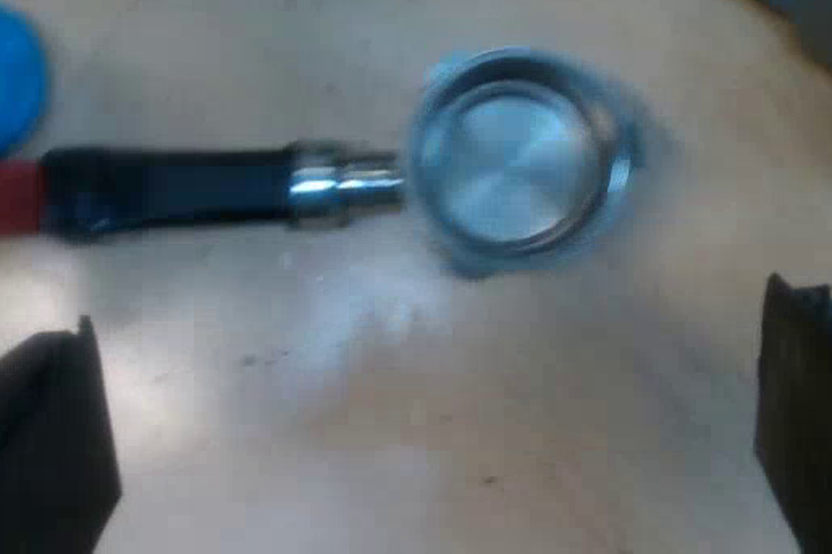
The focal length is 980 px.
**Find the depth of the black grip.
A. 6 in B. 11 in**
B

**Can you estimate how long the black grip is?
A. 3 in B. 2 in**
A

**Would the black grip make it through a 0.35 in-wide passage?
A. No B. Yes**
A

